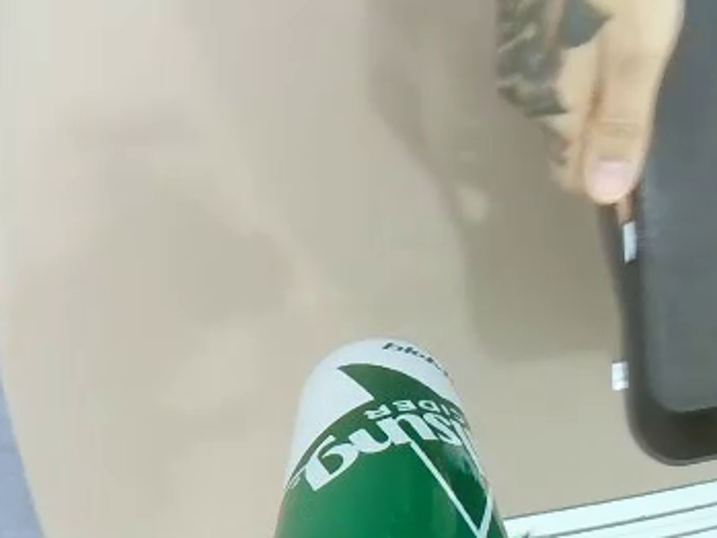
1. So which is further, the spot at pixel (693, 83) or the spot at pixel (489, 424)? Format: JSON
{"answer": "spot at pixel (489, 424)"}
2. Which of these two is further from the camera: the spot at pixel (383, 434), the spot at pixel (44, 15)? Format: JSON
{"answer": "spot at pixel (44, 15)"}
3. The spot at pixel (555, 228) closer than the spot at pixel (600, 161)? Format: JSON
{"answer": false}
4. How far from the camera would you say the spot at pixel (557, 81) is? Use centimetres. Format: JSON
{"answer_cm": 26.8}
